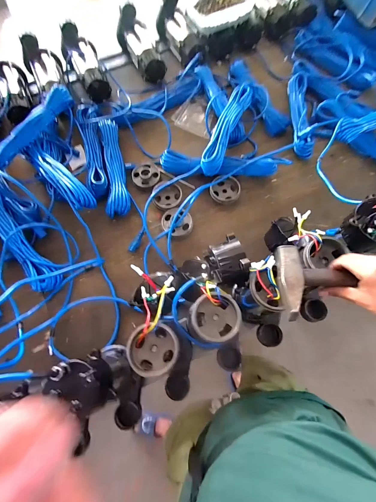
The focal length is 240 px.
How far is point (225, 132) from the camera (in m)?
0.715
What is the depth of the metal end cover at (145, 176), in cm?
74.9
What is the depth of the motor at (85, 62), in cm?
84.6
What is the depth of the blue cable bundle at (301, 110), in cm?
80.9
